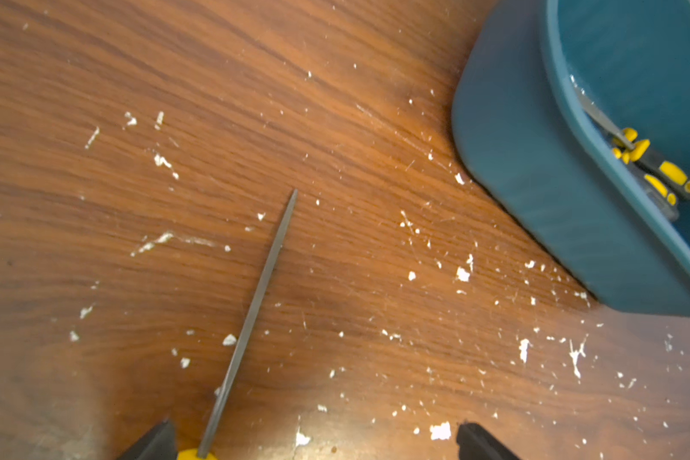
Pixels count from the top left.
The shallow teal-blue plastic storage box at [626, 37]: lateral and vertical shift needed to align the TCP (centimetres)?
right: 22.8 and up: 13.3

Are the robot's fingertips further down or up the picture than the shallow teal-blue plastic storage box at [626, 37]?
down

